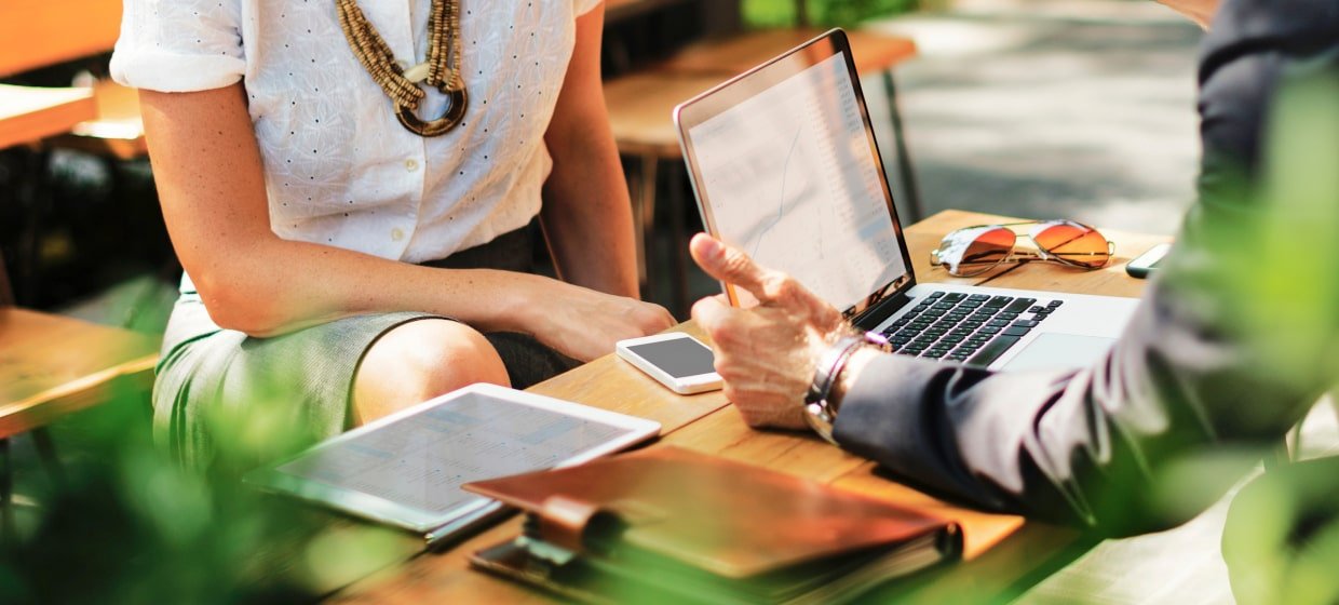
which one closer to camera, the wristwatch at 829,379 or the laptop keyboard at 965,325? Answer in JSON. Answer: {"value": "wristwatch"}
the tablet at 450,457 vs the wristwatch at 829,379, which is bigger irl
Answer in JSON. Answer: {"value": "tablet"}
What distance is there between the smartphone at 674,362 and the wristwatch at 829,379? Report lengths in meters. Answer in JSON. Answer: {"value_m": 0.21}
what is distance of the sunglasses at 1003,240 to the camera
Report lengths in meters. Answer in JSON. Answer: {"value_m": 1.76}
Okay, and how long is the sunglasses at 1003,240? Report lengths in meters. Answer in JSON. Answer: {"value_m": 0.15}
